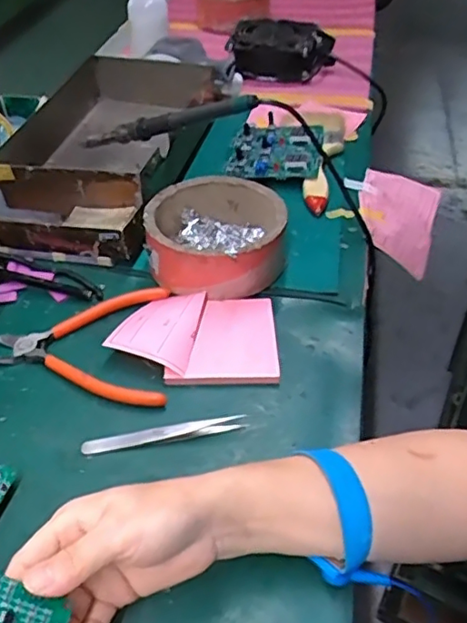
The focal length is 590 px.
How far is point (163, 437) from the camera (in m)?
0.401
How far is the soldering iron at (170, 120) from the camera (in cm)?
57.0
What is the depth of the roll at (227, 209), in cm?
52.4
